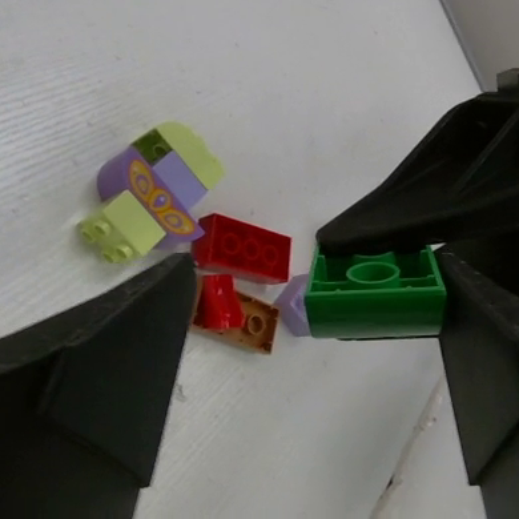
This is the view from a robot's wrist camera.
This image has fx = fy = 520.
length (the green lego near x=385, y=296): 3 cm
the pale yellow-green lego near x=125, y=232 depth value: 27 cm
the pale yellow-green lego near x=125, y=232 width across: 3 cm
point-to-point distance the green lego near x=385, y=296–the pale yellow-green lego near x=125, y=232: 19 cm
the green lego near x=385, y=296 width: 2 cm
the green lego near x=385, y=296 z distance from camera: 12 cm
